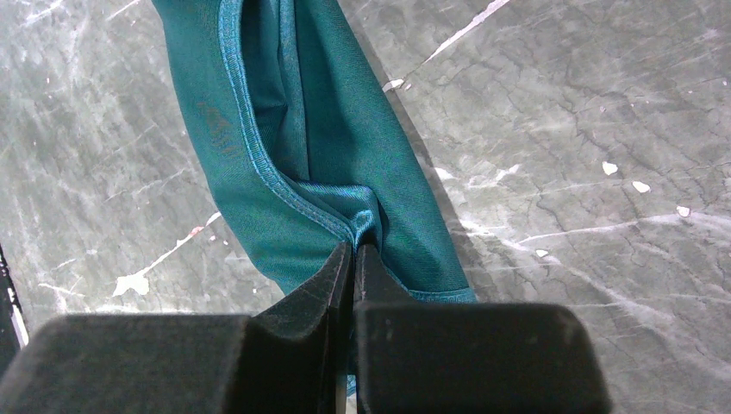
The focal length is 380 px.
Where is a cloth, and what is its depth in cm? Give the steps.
Position in the image: (318, 185)
Edge pixels: (212, 192), (395, 116)
Size in the image = √((395 − 212)² + (192 − 116)²) = 198 px
Physical size ≈ 8.3 cm
Depth = focal length × physical size ÷ size in the image = 380 × 8.3 ÷ 198 = 15.9 cm
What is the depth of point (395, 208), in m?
0.14
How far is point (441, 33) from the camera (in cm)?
14.2
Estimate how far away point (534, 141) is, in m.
0.13
